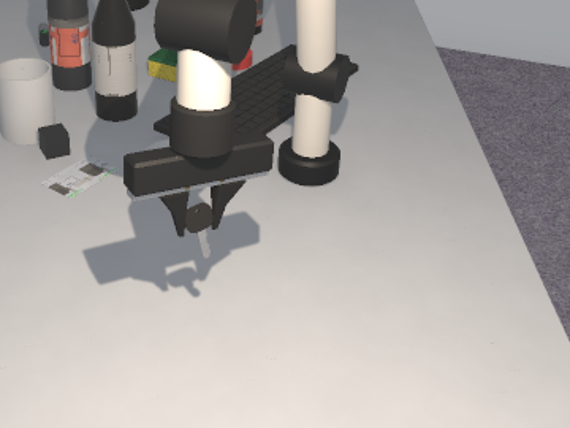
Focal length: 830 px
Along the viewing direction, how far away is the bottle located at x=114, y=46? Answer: 43.1 inches
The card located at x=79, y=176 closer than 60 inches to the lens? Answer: yes
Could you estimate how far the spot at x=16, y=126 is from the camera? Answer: 42.4 inches
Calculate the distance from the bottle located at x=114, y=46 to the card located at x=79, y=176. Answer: 7.5 inches
